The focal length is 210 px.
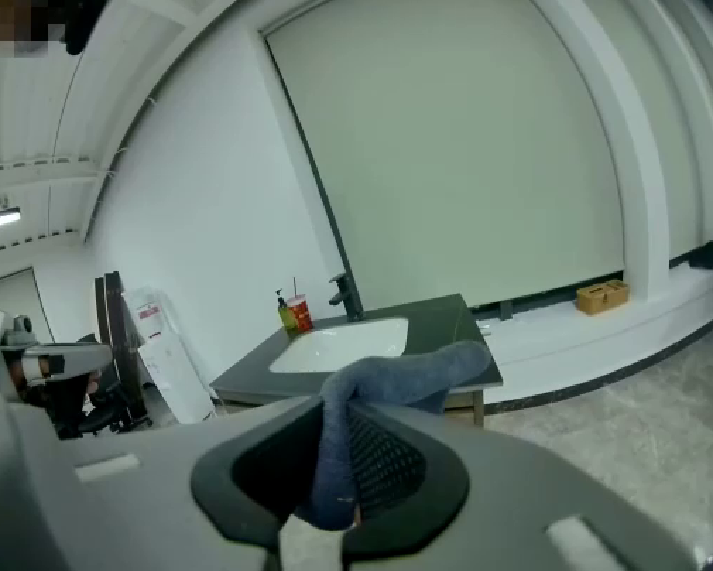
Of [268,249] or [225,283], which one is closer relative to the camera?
[268,249]

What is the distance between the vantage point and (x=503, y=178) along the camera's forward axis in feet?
2.609

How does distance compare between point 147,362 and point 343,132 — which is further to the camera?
point 147,362

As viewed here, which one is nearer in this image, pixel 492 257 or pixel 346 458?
pixel 346 458

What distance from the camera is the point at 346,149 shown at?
955 millimetres

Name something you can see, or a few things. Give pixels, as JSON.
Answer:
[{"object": "cloth", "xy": [405, 372]}]

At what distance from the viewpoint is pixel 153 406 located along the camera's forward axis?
1673mm

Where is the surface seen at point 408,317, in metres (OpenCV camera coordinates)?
(0.169, 0.101, 0.670)

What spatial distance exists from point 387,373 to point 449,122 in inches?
43.67

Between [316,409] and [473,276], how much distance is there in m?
1.051

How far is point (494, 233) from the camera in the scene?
87.6 centimetres

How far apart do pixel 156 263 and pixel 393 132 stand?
193.8 cm

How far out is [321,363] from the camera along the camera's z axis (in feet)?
2.292

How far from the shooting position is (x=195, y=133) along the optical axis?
0.917 meters

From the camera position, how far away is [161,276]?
52.33 inches

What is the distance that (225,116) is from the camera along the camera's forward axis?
84.8 centimetres

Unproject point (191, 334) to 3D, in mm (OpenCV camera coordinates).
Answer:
(-1332, 386, 1396)

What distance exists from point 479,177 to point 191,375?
95.57 inches
